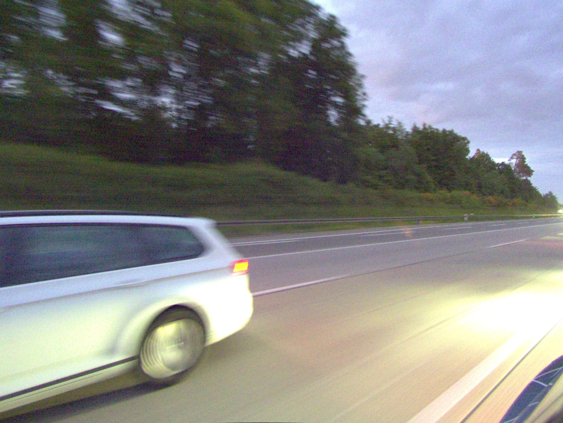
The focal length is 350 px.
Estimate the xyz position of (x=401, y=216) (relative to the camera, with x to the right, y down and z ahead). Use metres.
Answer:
(15.04, 0.58, 44.83)

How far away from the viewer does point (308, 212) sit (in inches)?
1233

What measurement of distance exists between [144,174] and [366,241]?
14.4 m

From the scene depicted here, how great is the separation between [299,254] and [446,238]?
10.9 m

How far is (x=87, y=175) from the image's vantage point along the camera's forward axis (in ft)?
62.5

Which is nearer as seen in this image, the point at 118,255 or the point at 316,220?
the point at 118,255

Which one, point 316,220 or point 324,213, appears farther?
point 324,213

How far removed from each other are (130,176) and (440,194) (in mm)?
54916

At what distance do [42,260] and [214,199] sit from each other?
2224 cm

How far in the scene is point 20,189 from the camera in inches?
646

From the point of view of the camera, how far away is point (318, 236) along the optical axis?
66.3 ft

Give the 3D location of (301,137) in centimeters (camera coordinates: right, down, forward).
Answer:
(262, -918, 4536)

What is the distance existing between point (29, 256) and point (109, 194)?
1899cm

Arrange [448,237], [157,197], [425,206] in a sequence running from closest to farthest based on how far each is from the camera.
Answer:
1. [448,237]
2. [157,197]
3. [425,206]

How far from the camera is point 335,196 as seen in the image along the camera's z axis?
120ft

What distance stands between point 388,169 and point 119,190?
52.6 meters

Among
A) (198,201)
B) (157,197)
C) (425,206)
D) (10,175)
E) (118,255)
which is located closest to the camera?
(118,255)

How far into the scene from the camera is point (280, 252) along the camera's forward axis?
482 inches

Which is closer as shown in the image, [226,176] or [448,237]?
[448,237]

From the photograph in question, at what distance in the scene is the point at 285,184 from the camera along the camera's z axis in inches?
1245

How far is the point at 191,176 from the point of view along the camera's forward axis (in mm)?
24272

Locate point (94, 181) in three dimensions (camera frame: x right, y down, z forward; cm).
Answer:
(-1062, -164, 1933)

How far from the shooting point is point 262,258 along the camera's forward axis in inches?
417
